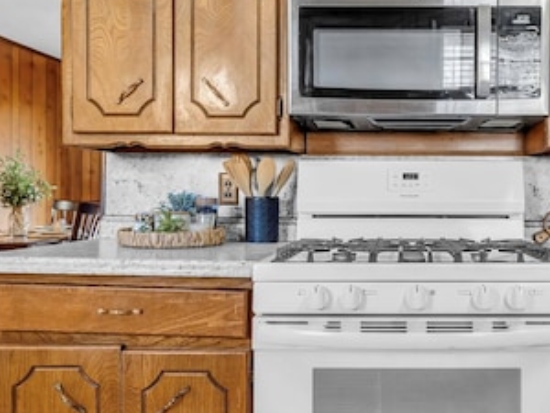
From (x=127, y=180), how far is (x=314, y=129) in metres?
0.69

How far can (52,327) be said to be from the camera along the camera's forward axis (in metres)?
1.82

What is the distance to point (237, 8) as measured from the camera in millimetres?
2046

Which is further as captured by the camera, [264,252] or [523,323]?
[264,252]

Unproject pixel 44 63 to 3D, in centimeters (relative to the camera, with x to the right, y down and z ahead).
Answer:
(-233, -149, 732)

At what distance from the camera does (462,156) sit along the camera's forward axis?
218 centimetres

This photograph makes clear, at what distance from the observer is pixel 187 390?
5.67ft

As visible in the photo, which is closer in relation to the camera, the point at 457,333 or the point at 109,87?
the point at 457,333

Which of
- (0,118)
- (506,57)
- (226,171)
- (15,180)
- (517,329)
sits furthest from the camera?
(0,118)

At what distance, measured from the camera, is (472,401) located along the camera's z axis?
1.59 meters

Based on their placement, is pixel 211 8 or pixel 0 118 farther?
pixel 0 118

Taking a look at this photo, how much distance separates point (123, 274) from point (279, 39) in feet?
2.74

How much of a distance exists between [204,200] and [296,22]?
0.71 m

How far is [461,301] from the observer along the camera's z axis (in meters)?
1.56

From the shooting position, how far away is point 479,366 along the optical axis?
1571 mm

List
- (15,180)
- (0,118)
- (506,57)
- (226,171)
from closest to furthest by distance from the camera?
(506,57), (226,171), (15,180), (0,118)

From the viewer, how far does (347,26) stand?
1977 millimetres

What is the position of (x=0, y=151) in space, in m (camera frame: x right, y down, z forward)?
(-2.49, -0.52, 6.66)

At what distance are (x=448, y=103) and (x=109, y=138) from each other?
1.06 metres

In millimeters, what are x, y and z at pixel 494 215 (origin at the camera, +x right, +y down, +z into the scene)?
(724, 31, 2081)

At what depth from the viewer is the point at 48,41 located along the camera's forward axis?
6.61 m

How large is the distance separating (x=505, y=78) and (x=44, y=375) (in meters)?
1.50

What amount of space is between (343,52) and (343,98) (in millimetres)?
141
